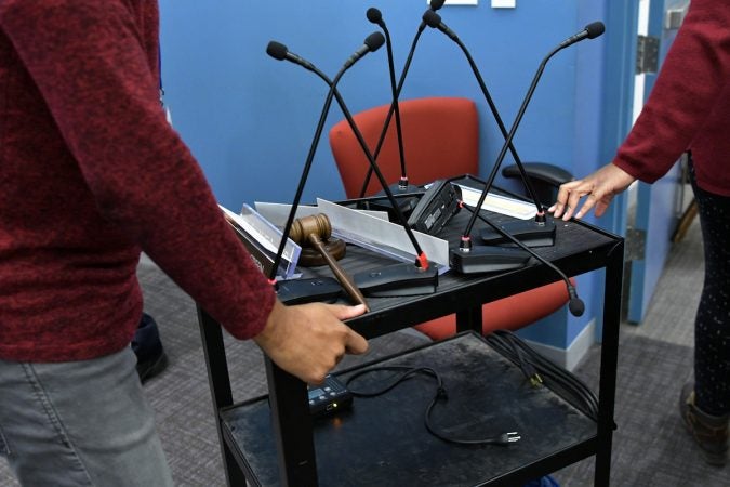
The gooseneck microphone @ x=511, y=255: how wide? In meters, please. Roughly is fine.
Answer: 0.1 metres
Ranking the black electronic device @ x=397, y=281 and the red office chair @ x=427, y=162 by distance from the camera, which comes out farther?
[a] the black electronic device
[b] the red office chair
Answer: [b]
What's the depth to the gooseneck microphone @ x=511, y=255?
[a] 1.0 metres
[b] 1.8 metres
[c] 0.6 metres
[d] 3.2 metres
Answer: [b]
